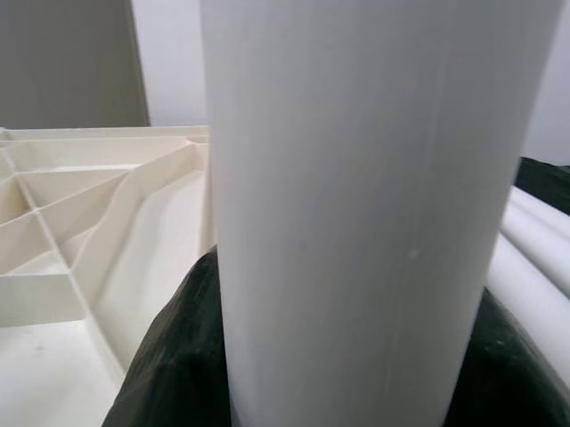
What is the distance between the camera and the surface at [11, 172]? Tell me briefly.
Its depth is about 33.9 centimetres.
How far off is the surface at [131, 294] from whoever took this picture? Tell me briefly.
Maybe 25.0 centimetres.
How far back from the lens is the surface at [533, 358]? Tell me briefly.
6.0 centimetres, roughly.
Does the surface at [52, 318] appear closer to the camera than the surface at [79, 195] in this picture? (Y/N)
Y
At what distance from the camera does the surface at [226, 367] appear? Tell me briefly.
That's 5.9 centimetres.
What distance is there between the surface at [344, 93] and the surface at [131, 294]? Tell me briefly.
The distance is about 24.5 centimetres.
